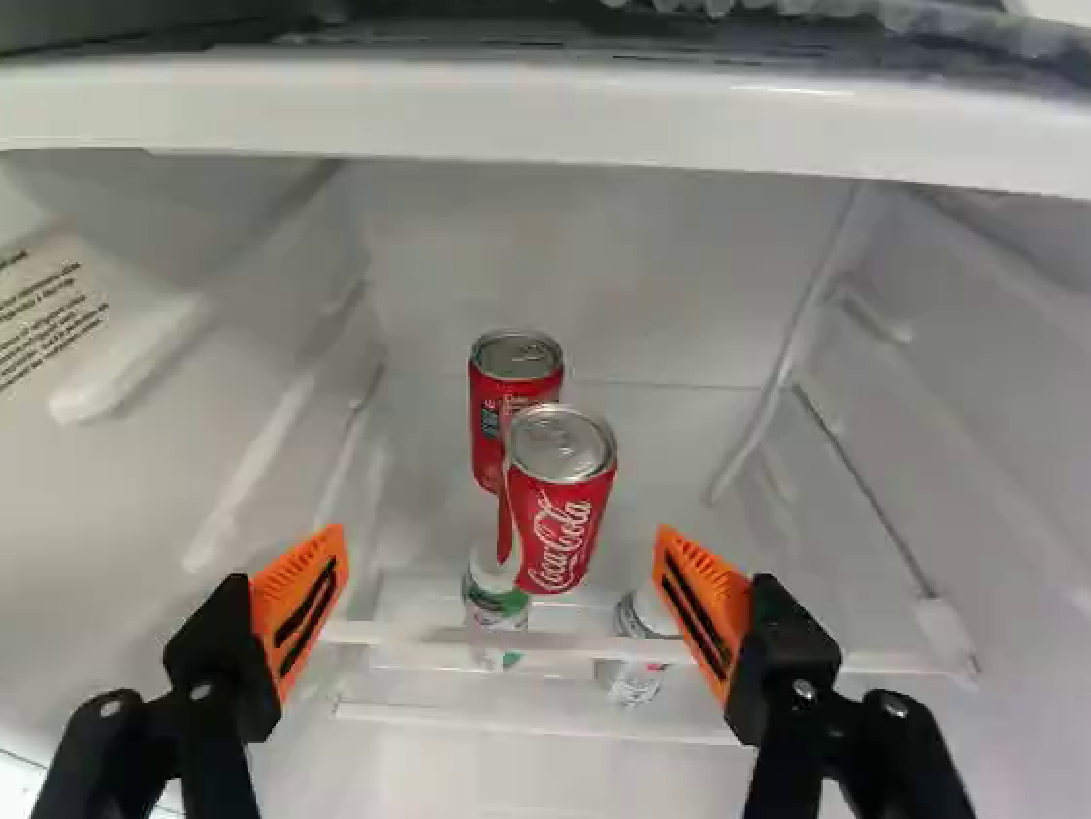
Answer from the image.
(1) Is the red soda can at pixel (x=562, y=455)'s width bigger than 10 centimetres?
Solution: no
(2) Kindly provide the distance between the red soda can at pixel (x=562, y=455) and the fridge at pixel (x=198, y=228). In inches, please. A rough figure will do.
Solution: My estimate is 7 inches.
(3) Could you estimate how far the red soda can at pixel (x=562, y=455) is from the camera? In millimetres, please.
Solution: Around 216 millimetres.
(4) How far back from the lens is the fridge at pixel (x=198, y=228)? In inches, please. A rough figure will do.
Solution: 7 inches.
